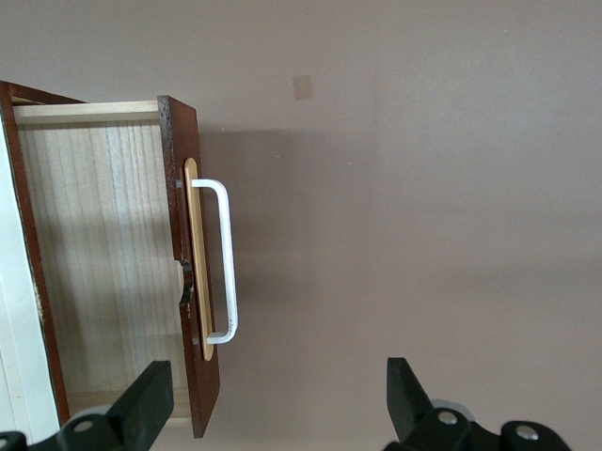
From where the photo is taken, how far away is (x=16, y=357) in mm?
297

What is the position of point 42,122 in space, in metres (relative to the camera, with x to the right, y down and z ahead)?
(-0.237, -0.098, 0.330)

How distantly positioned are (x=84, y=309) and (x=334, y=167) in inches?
13.19

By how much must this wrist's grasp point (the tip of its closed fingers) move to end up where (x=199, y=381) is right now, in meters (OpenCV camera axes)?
(-0.088, 0.092, 0.185)

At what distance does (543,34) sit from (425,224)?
0.265 meters

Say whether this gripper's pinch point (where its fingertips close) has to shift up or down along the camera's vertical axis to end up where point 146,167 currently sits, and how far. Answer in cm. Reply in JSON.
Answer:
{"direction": "up", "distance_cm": 11.4}

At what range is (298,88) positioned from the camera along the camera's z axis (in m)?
0.462

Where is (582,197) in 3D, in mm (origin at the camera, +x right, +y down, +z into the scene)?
(368, -43, 477)

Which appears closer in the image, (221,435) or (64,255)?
(64,255)

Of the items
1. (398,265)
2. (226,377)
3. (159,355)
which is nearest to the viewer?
(159,355)

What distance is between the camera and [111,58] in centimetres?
46.3

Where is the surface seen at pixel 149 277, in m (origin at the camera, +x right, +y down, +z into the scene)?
(-0.163, 0.050, 0.384)

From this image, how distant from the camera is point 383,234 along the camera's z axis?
1.640 ft

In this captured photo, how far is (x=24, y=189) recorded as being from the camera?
0.309 m

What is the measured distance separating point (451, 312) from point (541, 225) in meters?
0.169

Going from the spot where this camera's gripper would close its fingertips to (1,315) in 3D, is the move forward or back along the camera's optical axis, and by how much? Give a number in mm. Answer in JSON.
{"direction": "forward", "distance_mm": 121}

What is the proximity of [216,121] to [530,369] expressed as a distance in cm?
57.1

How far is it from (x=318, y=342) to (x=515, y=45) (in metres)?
0.468

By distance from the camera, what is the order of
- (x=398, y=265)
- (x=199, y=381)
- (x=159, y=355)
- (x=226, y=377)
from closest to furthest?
(x=199, y=381) < (x=159, y=355) < (x=398, y=265) < (x=226, y=377)

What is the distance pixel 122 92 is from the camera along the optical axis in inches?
18.59

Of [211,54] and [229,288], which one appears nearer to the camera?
[229,288]

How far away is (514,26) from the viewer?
1.431 ft

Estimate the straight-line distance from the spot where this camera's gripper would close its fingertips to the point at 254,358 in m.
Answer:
0.416

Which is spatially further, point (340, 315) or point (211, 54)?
point (340, 315)

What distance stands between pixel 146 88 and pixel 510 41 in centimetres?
45.8

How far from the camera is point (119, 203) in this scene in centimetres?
36.2

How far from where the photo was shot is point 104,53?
1.517ft
